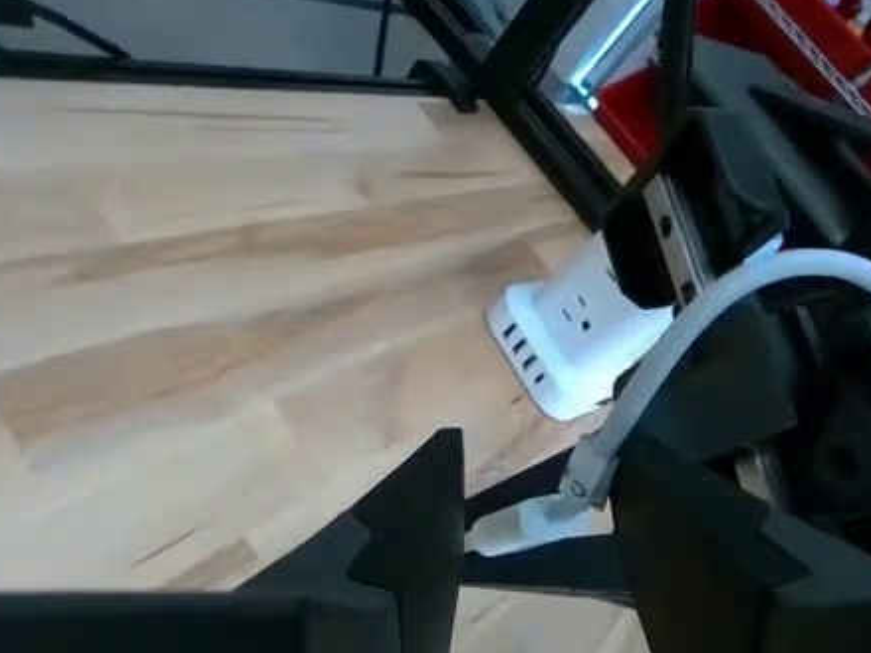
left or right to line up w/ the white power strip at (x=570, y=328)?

right

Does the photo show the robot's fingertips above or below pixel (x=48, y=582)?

above

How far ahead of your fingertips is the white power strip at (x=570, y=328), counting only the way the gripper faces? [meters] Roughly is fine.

approximately 0.25m

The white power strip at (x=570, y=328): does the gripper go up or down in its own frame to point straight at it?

down

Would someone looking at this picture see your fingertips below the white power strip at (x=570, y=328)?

yes

